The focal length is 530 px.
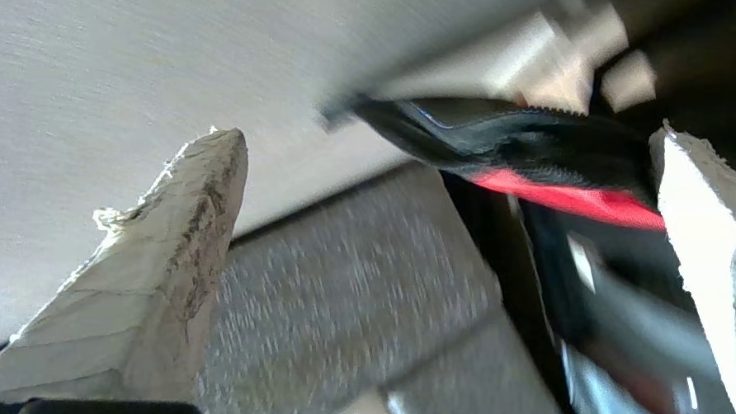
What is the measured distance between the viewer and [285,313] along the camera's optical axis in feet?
2.364

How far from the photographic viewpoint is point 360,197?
2.490 ft

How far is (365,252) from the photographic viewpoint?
0.745m

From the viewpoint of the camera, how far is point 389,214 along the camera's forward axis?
75.8cm

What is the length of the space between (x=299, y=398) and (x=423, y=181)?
1.101 feet

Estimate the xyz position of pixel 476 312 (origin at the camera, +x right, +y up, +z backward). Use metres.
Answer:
(0.154, -0.149, -0.754)

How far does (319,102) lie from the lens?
397 mm

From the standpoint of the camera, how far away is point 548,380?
78.1 cm

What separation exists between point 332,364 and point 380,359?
0.065 metres

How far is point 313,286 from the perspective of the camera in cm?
73.0

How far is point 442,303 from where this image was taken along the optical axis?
0.748m

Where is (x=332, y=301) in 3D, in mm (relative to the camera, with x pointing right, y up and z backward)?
(-47, -126, -730)

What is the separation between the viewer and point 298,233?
0.741 meters

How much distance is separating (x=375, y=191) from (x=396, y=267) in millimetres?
111

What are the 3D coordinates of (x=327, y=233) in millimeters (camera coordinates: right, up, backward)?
(-54, -36, -745)

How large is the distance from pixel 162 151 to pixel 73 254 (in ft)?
0.635
